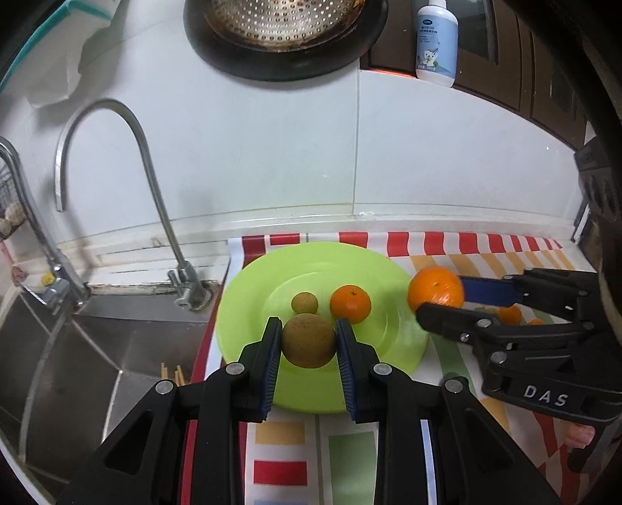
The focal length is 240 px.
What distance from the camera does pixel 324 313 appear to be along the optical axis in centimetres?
24.6

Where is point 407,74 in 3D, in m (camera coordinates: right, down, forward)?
(0.145, -0.277, 0.243)

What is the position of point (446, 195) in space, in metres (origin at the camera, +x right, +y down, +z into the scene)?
(0.212, -0.106, 0.314)

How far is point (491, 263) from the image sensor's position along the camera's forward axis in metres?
0.30

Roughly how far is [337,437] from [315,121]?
0.32 m

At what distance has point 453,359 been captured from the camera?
0.640 ft

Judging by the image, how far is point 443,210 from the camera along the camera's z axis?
13.02 inches

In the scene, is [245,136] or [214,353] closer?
[214,353]

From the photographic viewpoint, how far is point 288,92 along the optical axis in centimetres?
22.1

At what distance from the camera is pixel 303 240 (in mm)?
325

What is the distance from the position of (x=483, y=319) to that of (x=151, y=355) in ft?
1.04

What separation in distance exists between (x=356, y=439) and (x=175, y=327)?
240 mm

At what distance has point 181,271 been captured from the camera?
0.25 metres

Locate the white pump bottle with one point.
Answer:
(435, 42)

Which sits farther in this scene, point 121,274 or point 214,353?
point 121,274

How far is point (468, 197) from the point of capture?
0.32m

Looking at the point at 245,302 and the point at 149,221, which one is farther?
the point at 149,221

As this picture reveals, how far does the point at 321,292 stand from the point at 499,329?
204 millimetres
